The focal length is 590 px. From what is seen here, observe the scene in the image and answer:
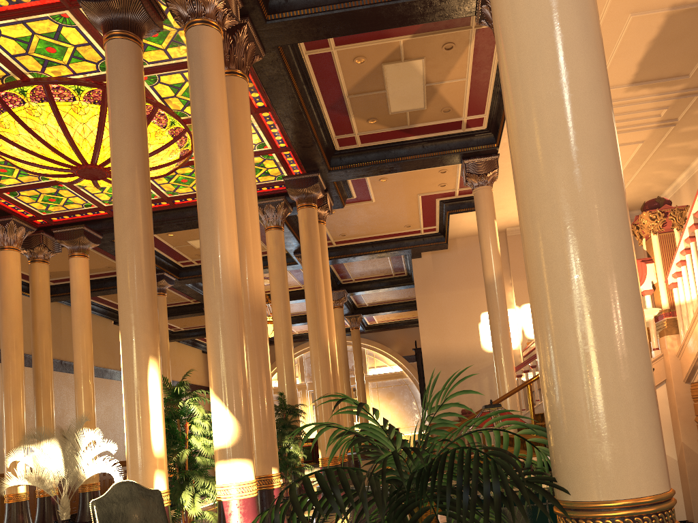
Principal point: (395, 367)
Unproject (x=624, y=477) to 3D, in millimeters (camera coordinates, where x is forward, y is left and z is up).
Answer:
(1733, -674, -322)

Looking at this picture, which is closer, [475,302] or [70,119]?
[70,119]

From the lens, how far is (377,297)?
861 inches

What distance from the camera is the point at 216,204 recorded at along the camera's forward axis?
5.55m

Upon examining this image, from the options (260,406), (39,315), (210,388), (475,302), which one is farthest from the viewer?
(475,302)

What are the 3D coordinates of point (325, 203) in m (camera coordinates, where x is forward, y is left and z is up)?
(11.22, 1.37, 3.10)

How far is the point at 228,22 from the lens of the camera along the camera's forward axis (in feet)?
20.0

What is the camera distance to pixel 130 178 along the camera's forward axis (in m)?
5.64

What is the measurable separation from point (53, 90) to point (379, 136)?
480cm

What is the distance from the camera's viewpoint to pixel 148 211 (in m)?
5.72

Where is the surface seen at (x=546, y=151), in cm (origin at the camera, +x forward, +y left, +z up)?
(188, -47, 68)

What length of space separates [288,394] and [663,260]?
7.02 metres

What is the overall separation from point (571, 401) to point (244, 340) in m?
4.25

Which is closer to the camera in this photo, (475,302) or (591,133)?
(591,133)

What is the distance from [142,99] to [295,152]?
4124mm

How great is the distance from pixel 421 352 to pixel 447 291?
1819mm

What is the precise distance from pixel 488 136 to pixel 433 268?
6.18 metres

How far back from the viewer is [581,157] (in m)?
1.84

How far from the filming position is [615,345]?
1777 mm

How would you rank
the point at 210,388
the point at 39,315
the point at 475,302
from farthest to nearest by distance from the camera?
1. the point at 475,302
2. the point at 39,315
3. the point at 210,388

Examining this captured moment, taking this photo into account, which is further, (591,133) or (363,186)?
(363,186)

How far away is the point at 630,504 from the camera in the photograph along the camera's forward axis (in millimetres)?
1713

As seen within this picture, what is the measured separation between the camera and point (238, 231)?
20.9ft
